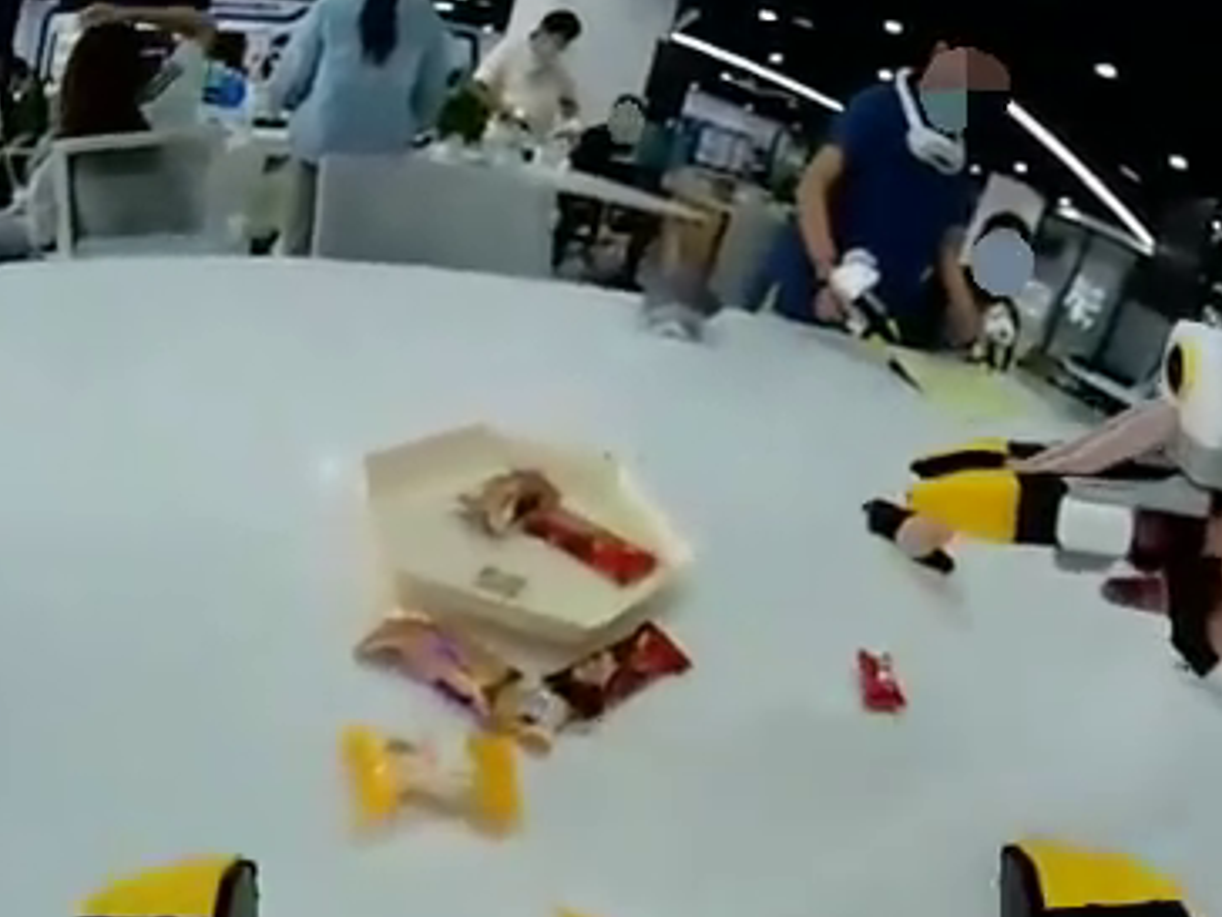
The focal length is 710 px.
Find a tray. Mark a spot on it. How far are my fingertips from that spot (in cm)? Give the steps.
Where the fingertips would meet: pixel (601, 802), depth: about 12.4 cm
Tray: pixel (535, 613), depth: about 35.8 cm
Ahead = object depth - fingertip depth = 35.8 - 12.4 = 23.4 cm
Right of the fingertips: about -3.8 cm
Down from the fingertips: about -0.7 cm
Distance = sqrt(ahead^2 + right^2 + down^2) = sqrt(23.4^2 + (-3.8)^2 + (-0.7)^2) = 23.7 cm
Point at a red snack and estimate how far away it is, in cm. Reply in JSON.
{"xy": [622, 670], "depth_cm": 37.0}
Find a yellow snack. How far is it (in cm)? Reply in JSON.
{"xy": [391, 770], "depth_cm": 26.5}
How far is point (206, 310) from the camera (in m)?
0.666
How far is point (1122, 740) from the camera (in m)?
0.452
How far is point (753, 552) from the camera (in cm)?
54.0
